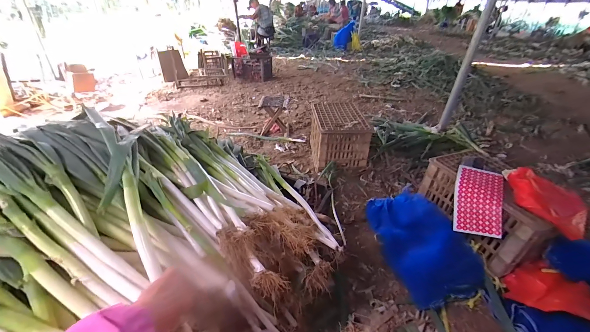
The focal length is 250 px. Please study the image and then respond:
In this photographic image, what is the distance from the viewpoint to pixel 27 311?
45.3 centimetres

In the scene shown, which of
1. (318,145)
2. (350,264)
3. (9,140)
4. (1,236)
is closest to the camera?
(1,236)

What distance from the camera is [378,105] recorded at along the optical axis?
2.698 metres

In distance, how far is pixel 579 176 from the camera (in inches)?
69.15

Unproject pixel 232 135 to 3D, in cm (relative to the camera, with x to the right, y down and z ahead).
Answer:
(-52.0, -25.4, 210.5)

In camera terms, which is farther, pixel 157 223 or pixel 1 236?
pixel 157 223

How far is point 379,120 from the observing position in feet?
7.792

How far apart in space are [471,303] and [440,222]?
0.309 metres

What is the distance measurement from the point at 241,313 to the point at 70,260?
39.1 cm

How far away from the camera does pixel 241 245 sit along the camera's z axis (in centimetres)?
64.1

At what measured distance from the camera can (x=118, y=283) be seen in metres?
0.484

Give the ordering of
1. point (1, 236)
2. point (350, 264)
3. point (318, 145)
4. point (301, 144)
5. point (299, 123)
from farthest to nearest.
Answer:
point (299, 123) > point (301, 144) > point (318, 145) > point (350, 264) > point (1, 236)

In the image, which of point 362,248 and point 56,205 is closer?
point 56,205

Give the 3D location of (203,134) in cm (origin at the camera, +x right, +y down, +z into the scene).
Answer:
(-36.0, -12.3, 99.4)

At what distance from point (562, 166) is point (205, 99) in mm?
3120

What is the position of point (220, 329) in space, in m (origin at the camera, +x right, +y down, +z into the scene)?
(-0.174, 0.384, 0.590)

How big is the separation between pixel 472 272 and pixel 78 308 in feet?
4.052

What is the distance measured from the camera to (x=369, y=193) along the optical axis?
58.95 inches

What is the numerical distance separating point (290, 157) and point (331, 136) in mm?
416

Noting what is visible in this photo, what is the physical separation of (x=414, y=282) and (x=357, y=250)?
25.6cm

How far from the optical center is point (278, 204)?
85.7 centimetres

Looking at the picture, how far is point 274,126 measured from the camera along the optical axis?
2125mm

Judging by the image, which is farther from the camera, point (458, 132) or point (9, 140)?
point (458, 132)
